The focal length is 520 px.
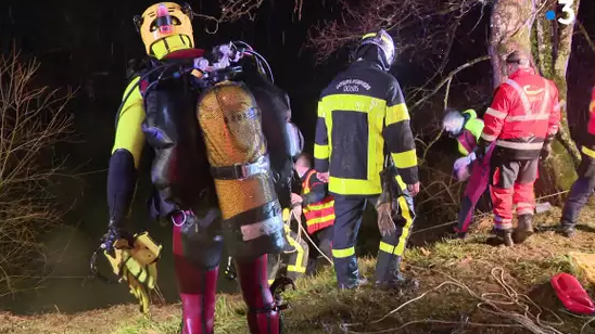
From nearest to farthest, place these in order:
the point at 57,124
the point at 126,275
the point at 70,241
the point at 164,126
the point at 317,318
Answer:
the point at 164,126 → the point at 126,275 → the point at 317,318 → the point at 57,124 → the point at 70,241

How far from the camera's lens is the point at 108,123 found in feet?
81.2

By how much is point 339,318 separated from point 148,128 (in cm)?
218

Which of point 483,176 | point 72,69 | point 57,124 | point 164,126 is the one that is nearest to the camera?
point 164,126

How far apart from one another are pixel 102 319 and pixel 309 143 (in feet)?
52.6

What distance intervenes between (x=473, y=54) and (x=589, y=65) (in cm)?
289

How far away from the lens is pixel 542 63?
709 centimetres

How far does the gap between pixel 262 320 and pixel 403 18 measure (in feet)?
21.3

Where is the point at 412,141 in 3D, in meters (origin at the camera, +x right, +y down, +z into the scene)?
(0.88, -0.20, 4.03)

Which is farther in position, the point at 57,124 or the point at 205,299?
the point at 57,124

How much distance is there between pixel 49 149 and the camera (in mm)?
15498

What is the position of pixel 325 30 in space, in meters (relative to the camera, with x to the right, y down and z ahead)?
(0.53, -2.61, 9.92)

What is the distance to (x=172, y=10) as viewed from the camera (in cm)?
296

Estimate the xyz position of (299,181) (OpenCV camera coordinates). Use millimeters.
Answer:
(17, 163, 5782)

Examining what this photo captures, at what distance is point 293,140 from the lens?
2.88 m

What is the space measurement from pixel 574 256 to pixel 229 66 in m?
3.47

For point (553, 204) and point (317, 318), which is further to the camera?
point (553, 204)

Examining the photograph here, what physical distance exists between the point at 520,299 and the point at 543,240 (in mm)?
1683

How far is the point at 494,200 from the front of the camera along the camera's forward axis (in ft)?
17.0

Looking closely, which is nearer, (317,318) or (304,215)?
(317,318)

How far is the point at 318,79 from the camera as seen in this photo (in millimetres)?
31598

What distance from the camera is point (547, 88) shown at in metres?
4.99

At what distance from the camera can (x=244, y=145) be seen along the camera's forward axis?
8.19ft
